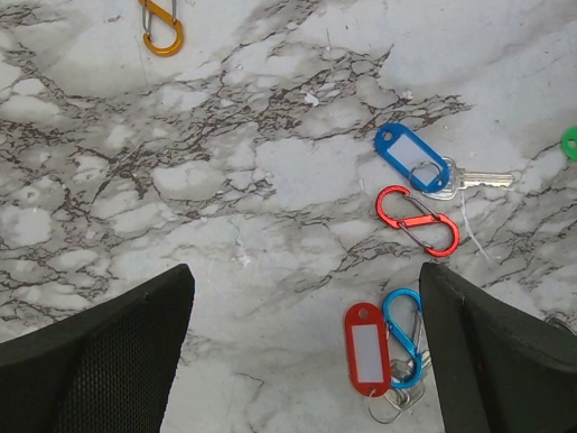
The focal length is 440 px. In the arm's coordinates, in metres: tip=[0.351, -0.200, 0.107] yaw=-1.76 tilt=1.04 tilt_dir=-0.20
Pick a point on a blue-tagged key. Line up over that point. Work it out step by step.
Blue-tagged key: at (413, 158)
Spot straight below the gripper: (312, 280)
Gap right in the picture ≈ 0.058 m
Gap up in the picture ≈ 0.066 m
Picture right, in the arm's axes = (cos(yaw), sin(yaw)) = (cos(-1.76), sin(-1.76)) = (-0.188, -0.982)
Picture up, in the arm's axes = (-sin(yaw), cos(yaw)) = (0.982, -0.188)
Move = gap right × picture right + gap up × picture up = 0.058 × (-0.188, -0.982) + 0.066 × (0.982, -0.188) = (0.054, -0.069) m
Target = tip + move = (0.351, -0.200) + (0.054, -0.069) = (0.405, -0.269) m
Distance to move = √(0.054² + (-0.069)²) = 0.088 m
Already lined up (within 0.02 m)? 0.088 ≥ 0.02, so no
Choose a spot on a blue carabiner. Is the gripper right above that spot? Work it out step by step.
Blue carabiner: at (405, 331)
Spot straight below the gripper: (312, 280)
Gap right in the picture ≈ 0.050 m
Gap up in the picture ≈ -0.028 m
Picture right, in the arm's axes = (cos(yaw), sin(yaw)) = (cos(-1.76), sin(-1.76)) = (-0.188, -0.982)
Picture up, in the arm's axes = (-sin(yaw), cos(yaw)) = (0.982, -0.188)
Move = gap right × picture right + gap up × picture up = 0.050 × (-0.188, -0.982) + (-0.028) × (0.982, -0.188) = (-0.037, -0.044) m
Target = tip + move = (0.351, -0.200) + (-0.037, -0.044) = (0.314, -0.244) m
Distance to move = √((-0.037)² + (-0.044)²) = 0.057 m
Lined up (within 0.02 m)? 0.057 ≥ 0.02, so no
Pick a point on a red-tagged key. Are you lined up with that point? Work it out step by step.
Red-tagged key: at (368, 349)
Spot straight below the gripper: (312, 280)
Gap right in the picture ≈ 0.030 m
Gap up in the picture ≈ -0.037 m
Picture right, in the arm's axes = (cos(yaw), sin(yaw)) = (cos(-1.76), sin(-1.76)) = (-0.188, -0.982)
Picture up, in the arm's axes = (-sin(yaw), cos(yaw)) = (0.982, -0.188)
Move = gap right × picture right + gap up × picture up = 0.030 × (-0.188, -0.982) + (-0.037) × (0.982, -0.188) = (-0.042, -0.023) m
Target = tip + move = (0.351, -0.200) + (-0.042, -0.023) = (0.309, -0.223) m
Distance to move = √((-0.042)² + (-0.023)²) = 0.048 m
Lined up (within 0.02 m)? 0.048 ≥ 0.02, so no
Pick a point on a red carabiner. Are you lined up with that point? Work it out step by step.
Red carabiner: at (416, 221)
Spot straight below the gripper: (312, 280)
Gap right in the picture ≈ 0.057 m
Gap up in the picture ≈ 0.030 m
Picture right, in the arm's axes = (cos(yaw), sin(yaw)) = (cos(-1.76), sin(-1.76)) = (-0.188, -0.982)
Picture up, in the arm's axes = (-sin(yaw), cos(yaw)) = (0.982, -0.188)
Move = gap right × picture right + gap up × picture up = 0.057 × (-0.188, -0.982) + 0.030 × (0.982, -0.188) = (0.019, -0.062) m
Target = tip + move = (0.351, -0.200) + (0.019, -0.062) = (0.370, -0.262) m
Distance to move = √(0.019² + (-0.062)²) = 0.065 m
Lined up (within 0.02 m)? 0.065 ≥ 0.02, so no
